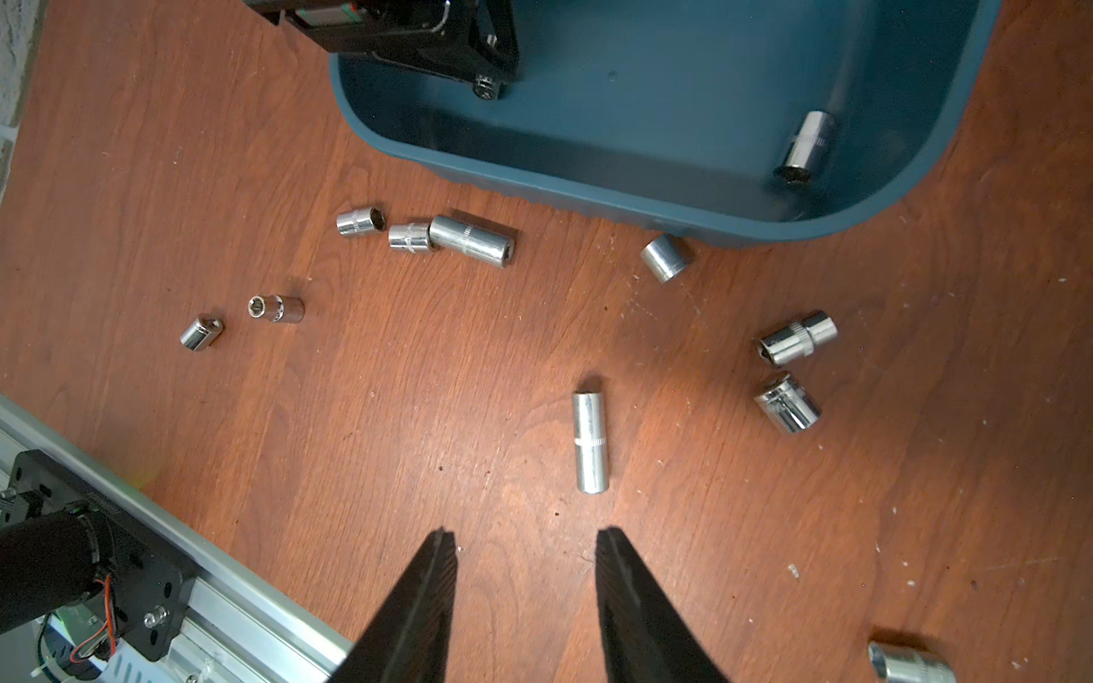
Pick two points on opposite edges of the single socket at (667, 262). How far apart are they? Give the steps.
Real size ≈ 2.0 cm
Endpoints: (652, 240), (677, 275)
Apparent size = sqrt((677 - 652)^2 + (275 - 240)^2) = 43 px
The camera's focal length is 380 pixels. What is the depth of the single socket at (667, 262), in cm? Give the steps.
Distance = focal length * real size / apparent size = 380 * 2.0 / 43 = 17.7 cm
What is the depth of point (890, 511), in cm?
17.6
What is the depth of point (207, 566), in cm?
27.7
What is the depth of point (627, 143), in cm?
20.3
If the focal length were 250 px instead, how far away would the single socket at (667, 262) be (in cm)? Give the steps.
Distance = focal length * real size / apparent size = 250 * 2.0 / 43 = 11.6 cm
